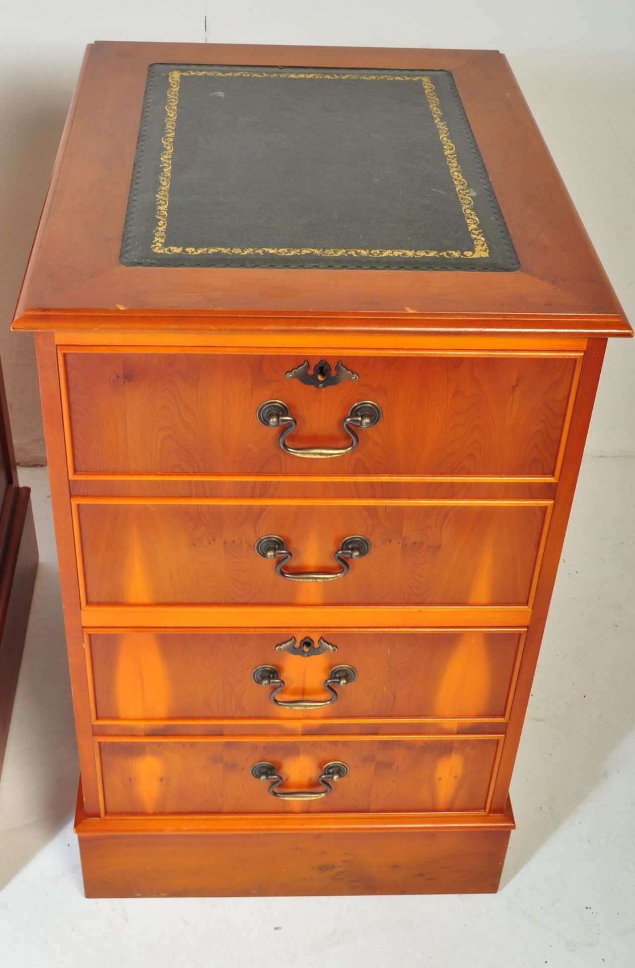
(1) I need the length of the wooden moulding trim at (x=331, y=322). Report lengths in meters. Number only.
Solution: 0.5
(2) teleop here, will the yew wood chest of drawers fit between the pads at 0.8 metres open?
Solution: yes
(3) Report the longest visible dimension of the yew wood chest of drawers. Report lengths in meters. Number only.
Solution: 0.8
